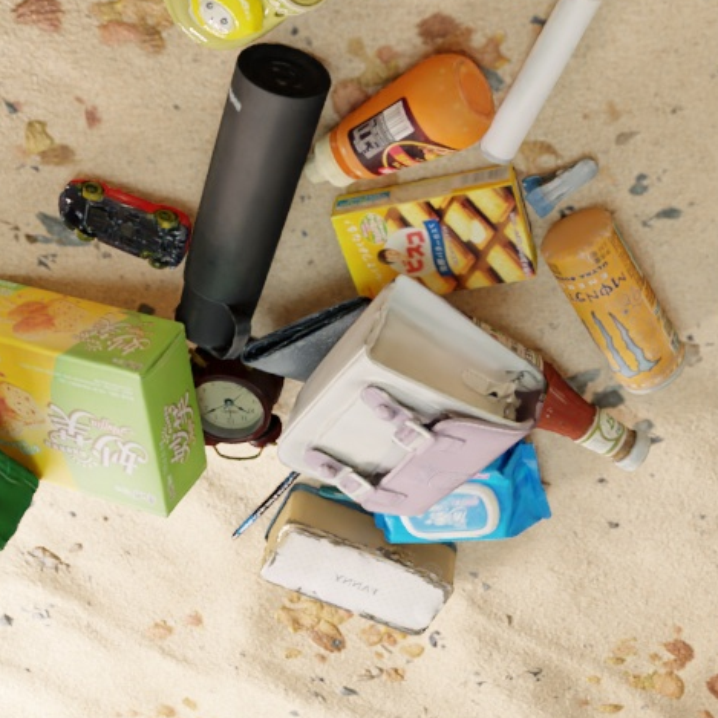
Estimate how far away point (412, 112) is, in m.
0.959
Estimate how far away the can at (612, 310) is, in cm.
105.7
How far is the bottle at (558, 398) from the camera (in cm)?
112.6
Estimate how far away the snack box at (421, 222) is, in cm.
105.7
